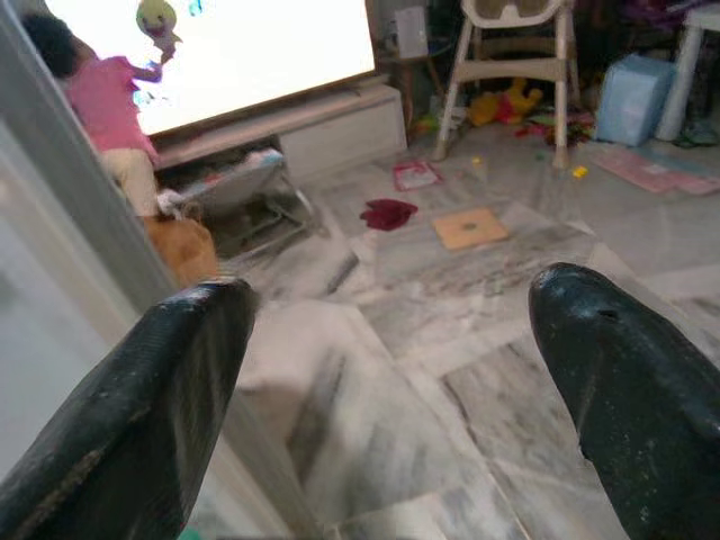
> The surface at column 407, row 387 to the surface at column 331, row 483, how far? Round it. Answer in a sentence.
That's roughly 11 inches.
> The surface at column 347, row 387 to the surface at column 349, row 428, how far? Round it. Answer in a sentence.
That's roughly 4 inches.
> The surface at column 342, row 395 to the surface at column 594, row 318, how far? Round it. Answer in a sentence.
That's roughly 42 inches.
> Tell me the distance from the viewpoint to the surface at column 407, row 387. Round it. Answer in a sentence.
It's about 43 inches away.
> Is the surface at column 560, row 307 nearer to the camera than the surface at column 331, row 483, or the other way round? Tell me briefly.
the surface at column 560, row 307
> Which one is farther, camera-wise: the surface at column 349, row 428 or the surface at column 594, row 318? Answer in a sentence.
The surface at column 349, row 428 is further away.
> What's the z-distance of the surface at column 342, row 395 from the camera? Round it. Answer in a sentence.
The depth is 43 inches.
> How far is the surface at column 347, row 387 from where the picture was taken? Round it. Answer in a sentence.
It's 44 inches away.
